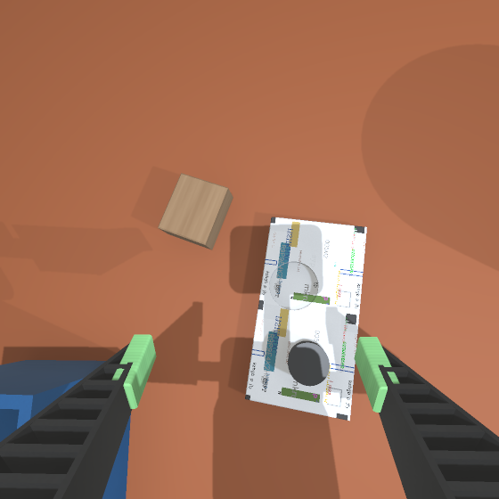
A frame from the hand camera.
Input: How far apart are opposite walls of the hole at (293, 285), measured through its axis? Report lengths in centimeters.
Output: 3.2 centimetres
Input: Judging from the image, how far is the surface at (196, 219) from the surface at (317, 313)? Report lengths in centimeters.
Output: 10.0 centimetres
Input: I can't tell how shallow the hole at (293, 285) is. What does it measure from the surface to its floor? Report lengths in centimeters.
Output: 0.3 centimetres
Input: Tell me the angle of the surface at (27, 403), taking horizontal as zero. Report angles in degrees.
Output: 1 degree
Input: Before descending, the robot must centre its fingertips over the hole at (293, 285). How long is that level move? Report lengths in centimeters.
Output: 3.3 centimetres
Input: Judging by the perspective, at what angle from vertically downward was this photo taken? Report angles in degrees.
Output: 13 degrees
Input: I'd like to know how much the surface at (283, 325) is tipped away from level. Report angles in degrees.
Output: 0 degrees
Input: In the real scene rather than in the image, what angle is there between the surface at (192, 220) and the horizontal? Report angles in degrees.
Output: 0 degrees
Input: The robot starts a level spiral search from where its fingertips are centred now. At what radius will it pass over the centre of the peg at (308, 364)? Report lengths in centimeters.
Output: 2.9 centimetres
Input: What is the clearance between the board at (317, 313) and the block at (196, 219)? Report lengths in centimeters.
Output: 3.3 centimetres
